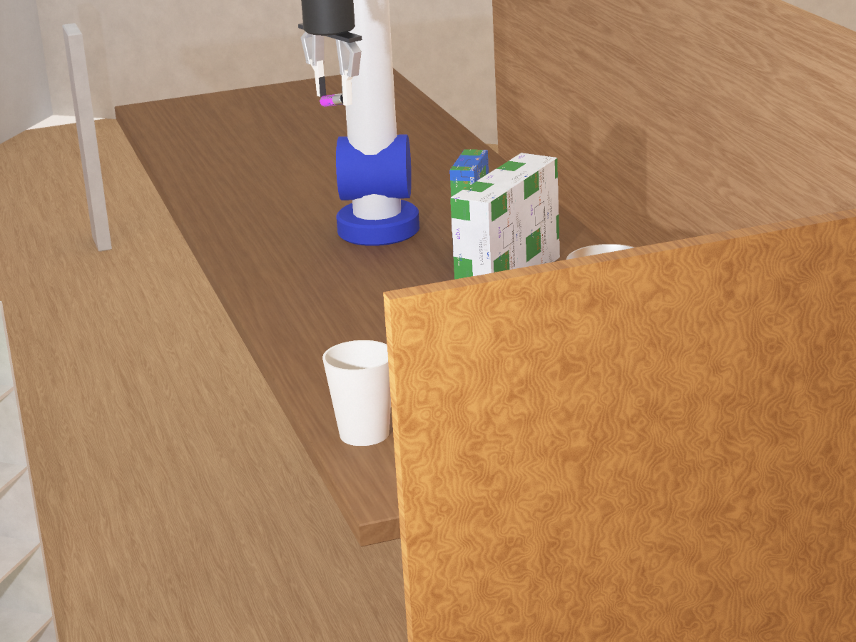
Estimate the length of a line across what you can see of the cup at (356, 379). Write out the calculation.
True span ≈ 13.0 cm
Edges: (354, 341), (361, 445)
Span in the image = sqrt((361 - 354)^2 + (445 - 341)^2) = 104 px
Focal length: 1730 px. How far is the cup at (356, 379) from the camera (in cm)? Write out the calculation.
Depth = focal length * true span / span in the image = 1730 * 13.0 / 104 = 216.2 cm
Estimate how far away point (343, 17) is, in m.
2.204
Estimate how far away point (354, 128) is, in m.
2.709
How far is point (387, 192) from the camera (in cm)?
273.3
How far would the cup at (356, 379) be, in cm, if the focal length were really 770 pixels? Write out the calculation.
Depth = focal length * true span / span in the image = 770 * 13.0 / 104 = 96.2 cm
